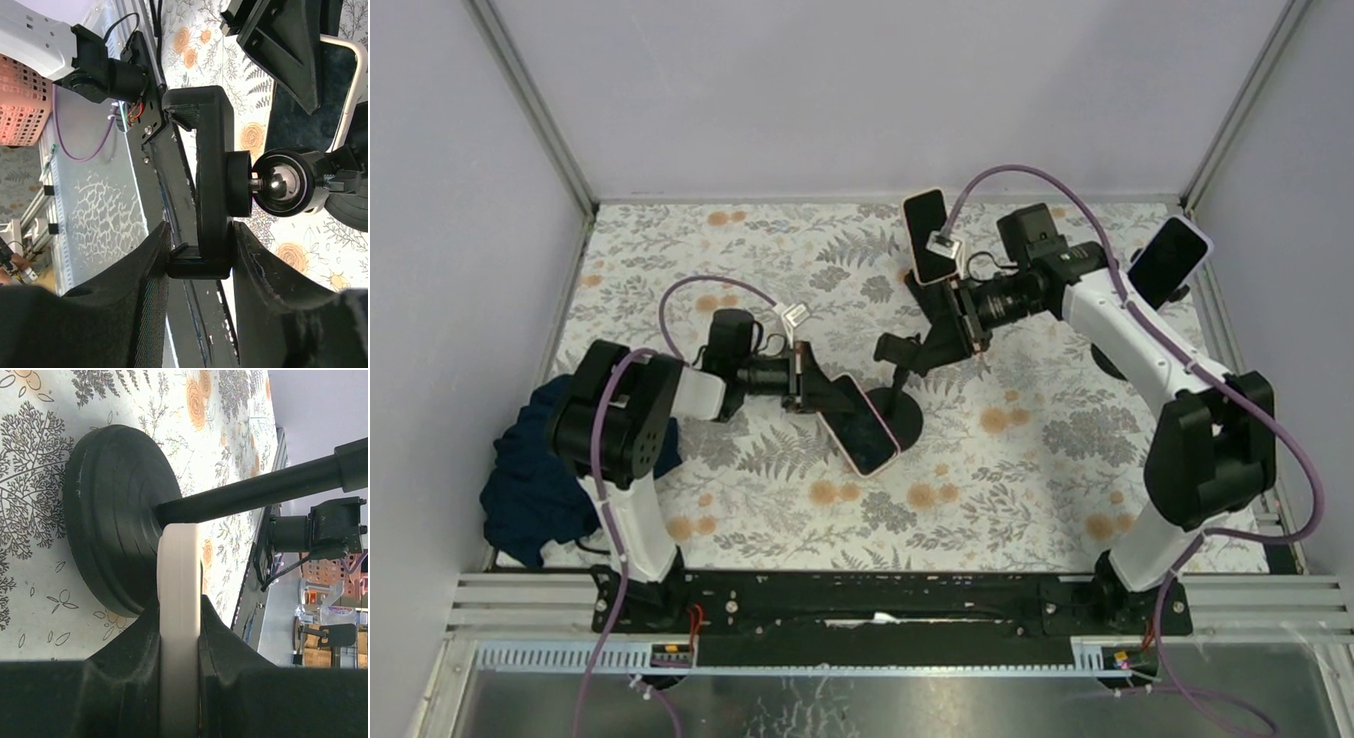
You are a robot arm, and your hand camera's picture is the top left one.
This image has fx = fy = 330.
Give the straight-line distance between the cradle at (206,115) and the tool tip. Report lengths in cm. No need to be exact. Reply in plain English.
My estimate: 5 centimetres.
